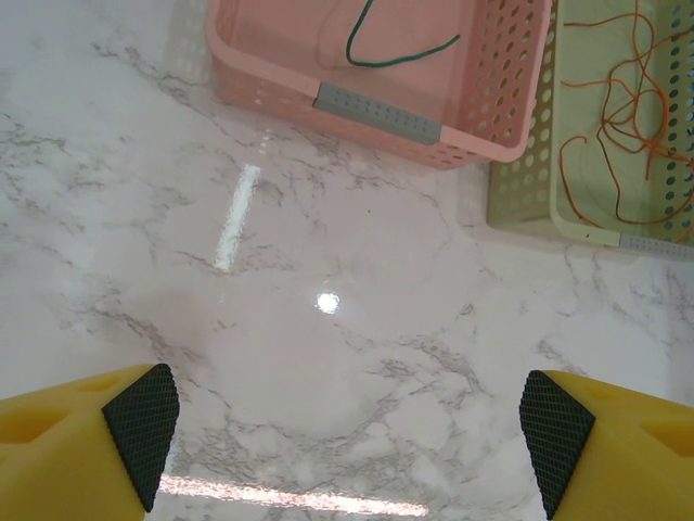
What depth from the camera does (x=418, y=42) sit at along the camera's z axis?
348mm

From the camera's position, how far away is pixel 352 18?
0.331 metres

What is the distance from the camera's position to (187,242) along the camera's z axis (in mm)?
288

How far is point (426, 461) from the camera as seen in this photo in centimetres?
33.6

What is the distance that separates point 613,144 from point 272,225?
0.345 meters

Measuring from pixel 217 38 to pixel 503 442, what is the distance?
367 millimetres

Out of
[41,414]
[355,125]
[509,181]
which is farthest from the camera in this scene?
[509,181]

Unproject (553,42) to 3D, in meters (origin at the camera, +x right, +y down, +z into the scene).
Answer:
(0.148, -0.154, 0.297)

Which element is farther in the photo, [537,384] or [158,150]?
[158,150]

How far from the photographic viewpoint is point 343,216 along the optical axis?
324 mm

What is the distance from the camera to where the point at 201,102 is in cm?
29.5

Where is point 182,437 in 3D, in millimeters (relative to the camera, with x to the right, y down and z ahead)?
(-109, 119, 281)

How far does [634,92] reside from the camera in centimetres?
42.4

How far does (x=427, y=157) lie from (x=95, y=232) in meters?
0.237

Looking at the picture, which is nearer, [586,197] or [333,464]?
[333,464]

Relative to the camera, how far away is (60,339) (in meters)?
0.261

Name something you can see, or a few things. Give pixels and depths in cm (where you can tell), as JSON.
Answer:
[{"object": "green cable", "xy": [401, 60]}, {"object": "orange cable", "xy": [629, 109]}, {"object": "green basket", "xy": [521, 185], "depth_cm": 32.2}, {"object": "pink basket", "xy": [272, 88]}]

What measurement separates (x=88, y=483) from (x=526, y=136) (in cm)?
29.3
